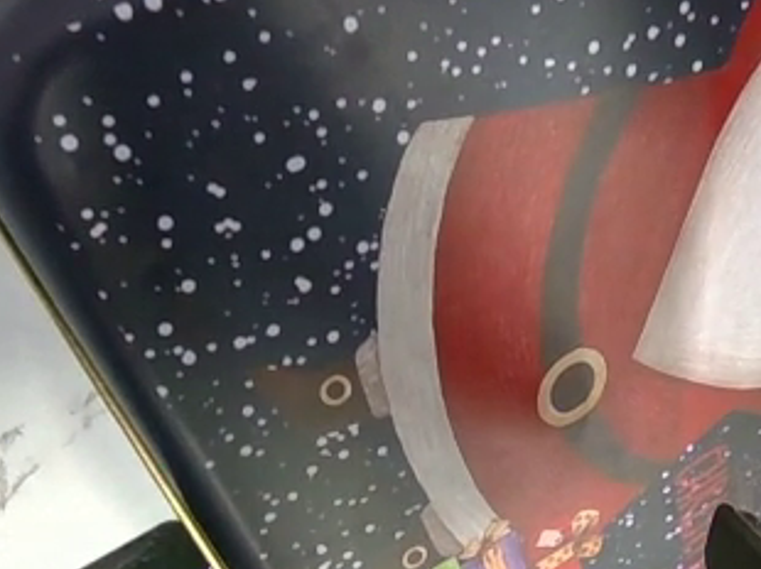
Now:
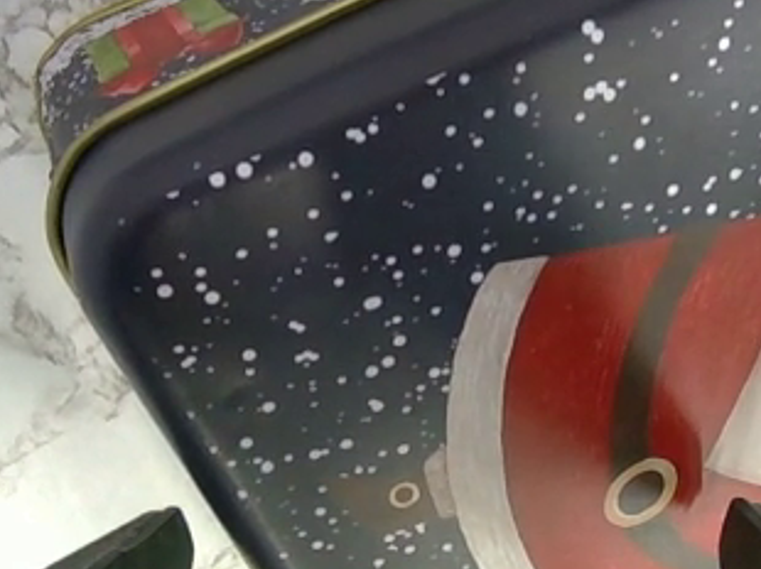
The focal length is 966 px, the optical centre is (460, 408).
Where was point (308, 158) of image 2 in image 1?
moved
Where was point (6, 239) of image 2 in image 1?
out of view
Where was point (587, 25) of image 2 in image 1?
moved
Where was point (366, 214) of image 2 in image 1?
moved
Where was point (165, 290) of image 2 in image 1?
moved
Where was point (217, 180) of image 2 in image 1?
moved
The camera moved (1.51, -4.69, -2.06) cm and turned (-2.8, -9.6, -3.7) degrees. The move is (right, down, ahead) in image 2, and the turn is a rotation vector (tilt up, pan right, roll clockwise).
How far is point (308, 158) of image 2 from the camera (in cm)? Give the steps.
Same point in image 1: it moved, so can't triangulate
Depth by eye ≈ 9.8 cm
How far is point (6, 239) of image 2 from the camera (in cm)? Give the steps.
Same point in image 1: out of view, so can't triangulate
Depth by eye ≈ 15.0 cm
